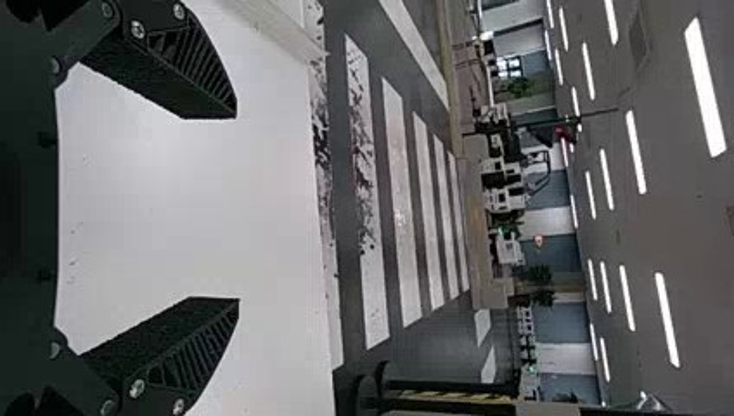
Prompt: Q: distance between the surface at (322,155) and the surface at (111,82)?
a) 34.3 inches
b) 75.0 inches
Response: b)

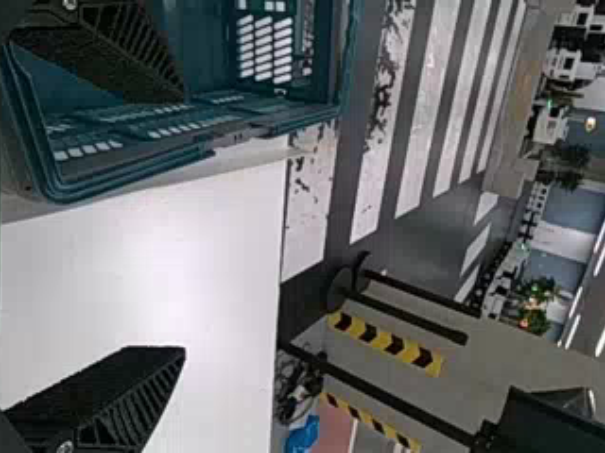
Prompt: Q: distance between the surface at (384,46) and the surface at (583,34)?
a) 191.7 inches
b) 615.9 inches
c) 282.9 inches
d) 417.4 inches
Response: c)

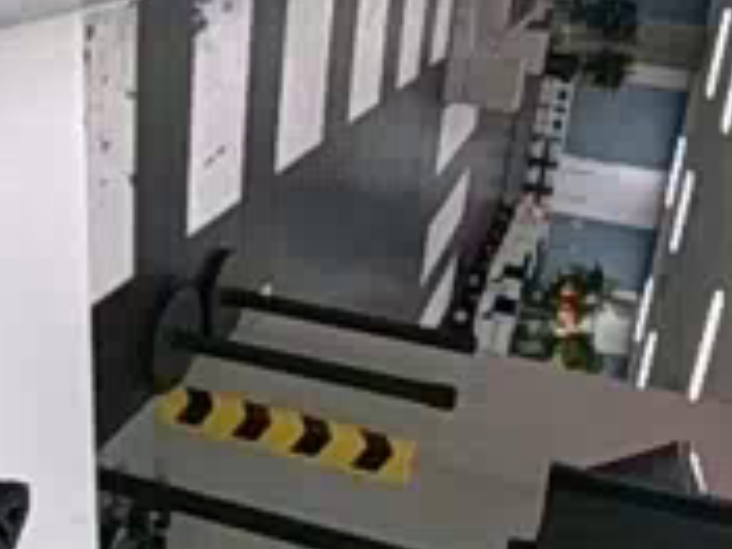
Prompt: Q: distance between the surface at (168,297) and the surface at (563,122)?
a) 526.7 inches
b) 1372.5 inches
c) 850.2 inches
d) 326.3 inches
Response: a)

